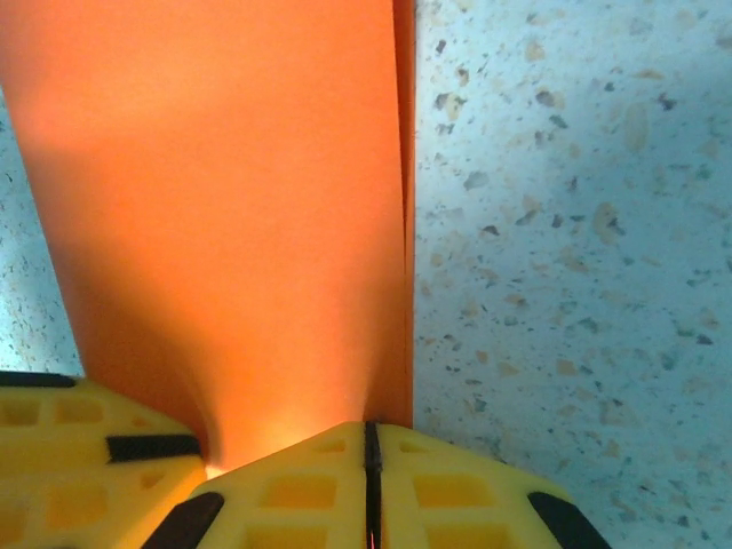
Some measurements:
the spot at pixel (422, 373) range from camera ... 8.4 cm.
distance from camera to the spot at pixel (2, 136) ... 13.3 cm.
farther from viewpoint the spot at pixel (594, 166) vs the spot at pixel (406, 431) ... The spot at pixel (406, 431).
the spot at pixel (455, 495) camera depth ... 7.1 cm.
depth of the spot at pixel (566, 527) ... 5.5 cm.
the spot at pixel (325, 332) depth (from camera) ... 9.1 cm.
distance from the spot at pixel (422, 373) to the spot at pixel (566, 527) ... 3.5 cm.
